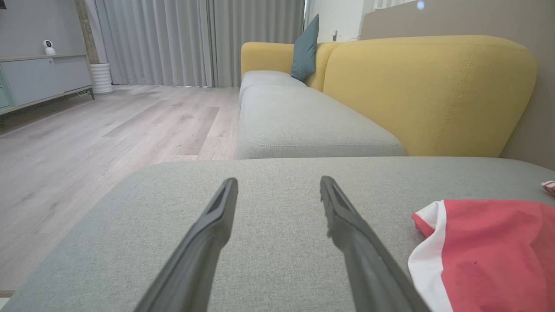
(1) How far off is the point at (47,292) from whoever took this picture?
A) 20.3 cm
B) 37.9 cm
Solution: A
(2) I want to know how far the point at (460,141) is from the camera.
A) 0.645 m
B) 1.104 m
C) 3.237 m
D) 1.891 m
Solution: A
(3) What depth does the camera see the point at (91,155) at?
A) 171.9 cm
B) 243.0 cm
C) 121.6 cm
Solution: C
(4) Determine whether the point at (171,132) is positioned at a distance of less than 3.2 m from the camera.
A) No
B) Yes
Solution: B
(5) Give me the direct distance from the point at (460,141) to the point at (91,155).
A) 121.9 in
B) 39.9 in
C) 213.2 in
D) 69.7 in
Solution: D
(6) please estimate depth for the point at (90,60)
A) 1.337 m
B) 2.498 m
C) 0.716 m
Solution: B
